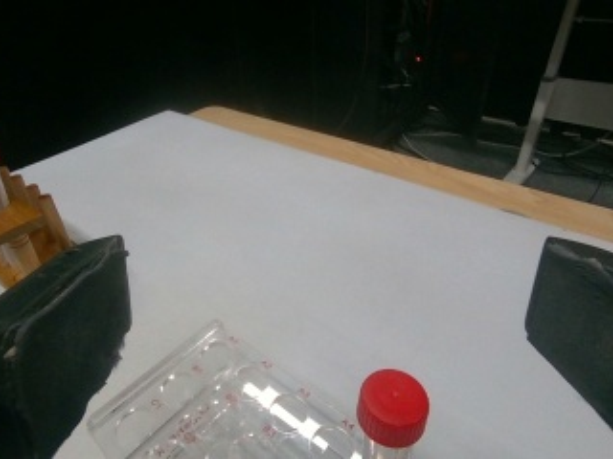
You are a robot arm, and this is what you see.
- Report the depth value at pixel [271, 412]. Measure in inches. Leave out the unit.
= 7.3
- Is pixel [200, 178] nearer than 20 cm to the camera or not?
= no
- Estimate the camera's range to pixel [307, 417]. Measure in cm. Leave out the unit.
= 18.3
